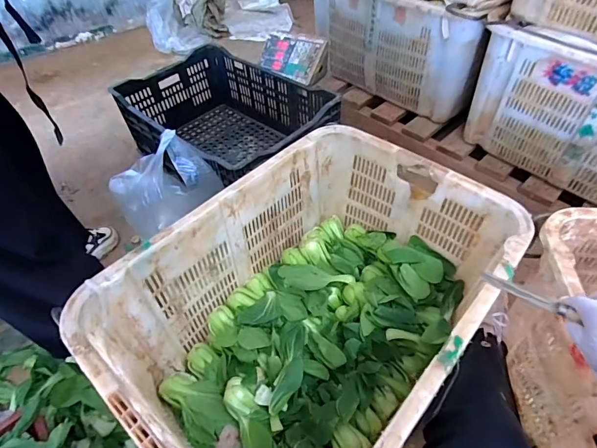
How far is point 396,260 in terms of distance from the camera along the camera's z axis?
0.83m

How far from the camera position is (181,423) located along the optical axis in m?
0.76

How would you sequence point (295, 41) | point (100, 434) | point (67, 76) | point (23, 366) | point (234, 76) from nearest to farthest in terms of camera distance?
point (100, 434) < point (23, 366) < point (295, 41) < point (234, 76) < point (67, 76)

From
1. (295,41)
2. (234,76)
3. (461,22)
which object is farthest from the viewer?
(234,76)

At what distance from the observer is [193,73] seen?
4.198 feet

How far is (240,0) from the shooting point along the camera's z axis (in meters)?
2.21

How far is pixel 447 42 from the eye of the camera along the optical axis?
1.04 metres

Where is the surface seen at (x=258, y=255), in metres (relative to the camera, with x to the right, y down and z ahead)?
(-0.094, 0.074, 0.897)

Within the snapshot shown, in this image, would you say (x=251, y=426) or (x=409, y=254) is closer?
(x=251, y=426)

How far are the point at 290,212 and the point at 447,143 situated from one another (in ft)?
1.98

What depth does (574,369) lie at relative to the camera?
569 mm

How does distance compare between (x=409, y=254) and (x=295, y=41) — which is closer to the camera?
(x=409, y=254)

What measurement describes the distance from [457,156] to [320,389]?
0.78 m

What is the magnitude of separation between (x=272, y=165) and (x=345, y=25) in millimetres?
735

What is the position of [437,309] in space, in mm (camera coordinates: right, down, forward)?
(294, 181, 799)

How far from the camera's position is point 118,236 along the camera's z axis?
1.10 m

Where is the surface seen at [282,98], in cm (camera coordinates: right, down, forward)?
(-4.9, -39.0, 117.2)

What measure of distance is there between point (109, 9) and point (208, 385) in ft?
6.82

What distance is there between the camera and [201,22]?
6.617 ft

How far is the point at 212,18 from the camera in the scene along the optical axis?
2.05 metres

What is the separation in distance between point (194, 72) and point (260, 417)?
108.0cm

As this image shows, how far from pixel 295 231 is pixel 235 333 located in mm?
299
